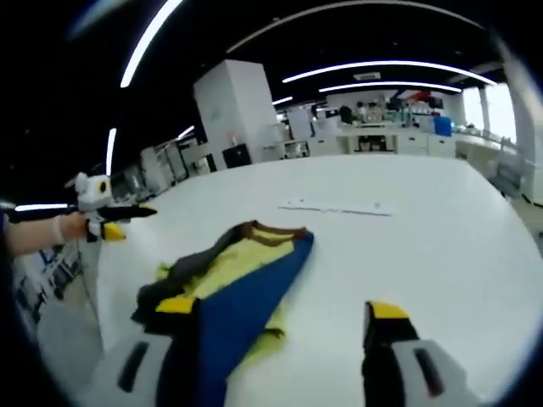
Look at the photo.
**Say how far the shirt at (233,284) is from point (423,244).
a: 0.2 m
b: 0.3 m**
b

**Point (215,142) vs the shirt at (233,284): is the first one nearer the camera?
a: Yes
b: No**
b

**Point (309,71) — depth?
a: 3.3 m
b: 5.1 m**
a

**Point (209,115) or point (391,185), which one's closer?
a: point (209,115)
b: point (391,185)**
b

